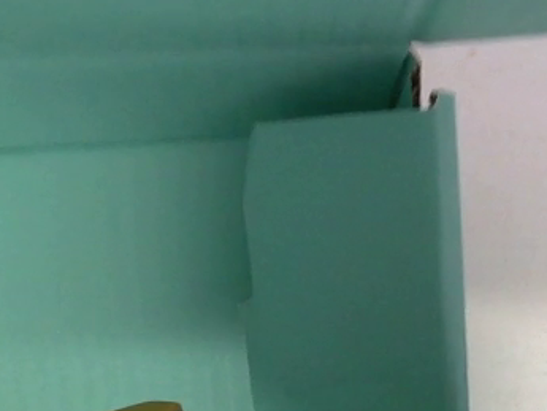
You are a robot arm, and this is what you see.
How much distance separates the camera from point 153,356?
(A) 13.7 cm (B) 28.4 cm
(A)
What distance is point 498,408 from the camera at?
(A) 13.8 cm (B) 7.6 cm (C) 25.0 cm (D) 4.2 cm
(A)
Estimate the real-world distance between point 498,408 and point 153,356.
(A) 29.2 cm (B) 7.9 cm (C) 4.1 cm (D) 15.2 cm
(B)
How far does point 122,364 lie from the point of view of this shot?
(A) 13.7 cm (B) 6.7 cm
(A)
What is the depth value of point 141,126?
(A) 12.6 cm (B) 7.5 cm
(A)
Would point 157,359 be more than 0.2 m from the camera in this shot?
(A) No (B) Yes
(A)
